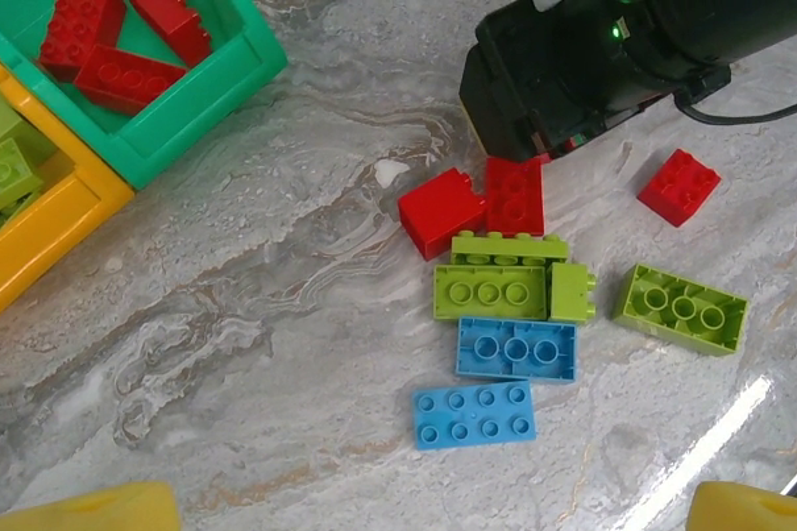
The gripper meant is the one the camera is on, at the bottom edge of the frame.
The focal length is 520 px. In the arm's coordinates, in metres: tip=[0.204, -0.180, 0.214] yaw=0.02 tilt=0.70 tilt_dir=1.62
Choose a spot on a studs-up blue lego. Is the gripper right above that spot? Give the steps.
Studs-up blue lego: pixel (484, 414)
Spot straight below the gripper: (441, 470)
Offset right in the image ≈ 0.024 m
Offset up in the image ≈ 0.030 m
Image right, in the arm's axes = (cos(yaw), sin(yaw)) = (cos(0.02), sin(0.02)) = (1.000, 0.020)
Image up, in the arm's axes = (-sin(yaw), cos(yaw)) = (-0.020, 1.000)
Move = offset right × image right + offset up × image up = 0.024 × (1.000, 0.020) + 0.030 × (-0.020, 1.000) = (0.023, 0.030) m
Target = tip + move = (0.204, -0.180) + (0.023, 0.030) = (0.227, -0.150) m
Distance to move = √(0.023² + 0.030²) = 0.038 m
Lined up (within 0.02 m)? 0.038 ≥ 0.02, so no
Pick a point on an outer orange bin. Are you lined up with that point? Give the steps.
Outer orange bin: pixel (82, 190)
Spot straight below the gripper: (441, 470)
Offset right in the image ≈ -0.195 m
Offset up in the image ≈ 0.150 m
Image right, in the arm's axes = (cos(yaw), sin(yaw)) = (cos(0.02), sin(0.02)) = (1.000, 0.020)
Image up, in the arm's axes = (-sin(yaw), cos(yaw)) = (-0.020, 1.000)
Move = offset right × image right + offset up × image up = -0.195 × (1.000, 0.020) + 0.150 × (-0.020, 1.000) = (-0.198, 0.146) m
Target = tip + move = (0.204, -0.180) + (-0.198, 0.146) = (0.006, -0.034) m
Distance to move = √((-0.198)² + 0.146²) = 0.246 m
Lined up (within 0.02 m)? 0.246 ≥ 0.02, so no
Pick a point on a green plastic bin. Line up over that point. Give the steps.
Green plastic bin: pixel (144, 144)
Spot straight below the gripper: (441, 470)
Offset right in the image ≈ -0.164 m
Offset up in the image ≈ 0.178 m
Image right, in the arm's axes = (cos(yaw), sin(yaw)) = (cos(0.02), sin(0.02)) = (1.000, 0.020)
Image up, in the arm's axes = (-sin(yaw), cos(yaw)) = (-0.020, 1.000)
Move = offset right × image right + offset up × image up = -0.164 × (1.000, 0.020) + 0.178 × (-0.020, 1.000) = (-0.168, 0.175) m
Target = tip + move = (0.204, -0.180) + (-0.168, 0.175) = (0.036, -0.005) m
Distance to move = √((-0.168)² + 0.175²) = 0.243 m
Already lined up (within 0.02 m)? 0.243 ≥ 0.02, so no
